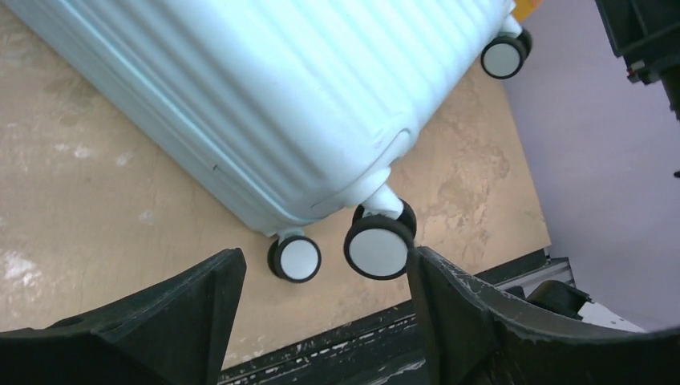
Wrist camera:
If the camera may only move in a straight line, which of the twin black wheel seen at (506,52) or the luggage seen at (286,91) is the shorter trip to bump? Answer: the luggage
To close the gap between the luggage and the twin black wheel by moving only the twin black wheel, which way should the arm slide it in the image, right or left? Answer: left
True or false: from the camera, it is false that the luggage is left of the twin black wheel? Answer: false
